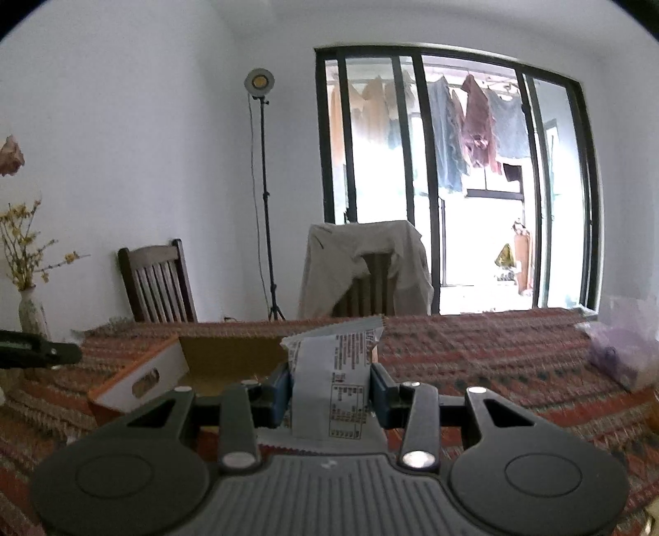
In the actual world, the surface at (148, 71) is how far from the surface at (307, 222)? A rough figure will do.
1.4 meters
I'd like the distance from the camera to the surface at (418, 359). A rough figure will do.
0.5 meters
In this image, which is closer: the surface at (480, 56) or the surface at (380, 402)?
The surface at (380, 402)
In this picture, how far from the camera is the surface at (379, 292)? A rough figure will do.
1.3 meters
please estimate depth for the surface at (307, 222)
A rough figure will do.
2.0 meters
